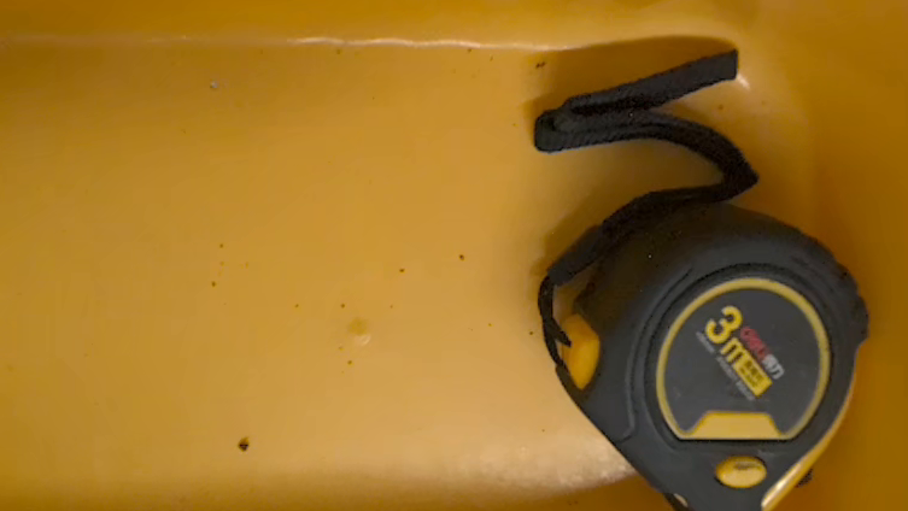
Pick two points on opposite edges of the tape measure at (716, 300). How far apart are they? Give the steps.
Physical size ≈ 6.2 cm
Edges: (561, 381), (822, 246)
Apparent size = √((822 - 561)² + (381 - 246)²) = 294 px
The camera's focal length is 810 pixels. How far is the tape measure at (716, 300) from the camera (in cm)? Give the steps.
Distance = focal length · physical size / apparent size = 810 · 6.2 / 294 = 17.1 cm
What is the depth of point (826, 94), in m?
0.18
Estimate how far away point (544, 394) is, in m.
0.21
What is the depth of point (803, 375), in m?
0.18
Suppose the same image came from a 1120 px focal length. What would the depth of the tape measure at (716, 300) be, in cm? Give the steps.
Distance = focal length · physical size / apparent size = 1120 · 6.2 / 294 = 23.6 cm
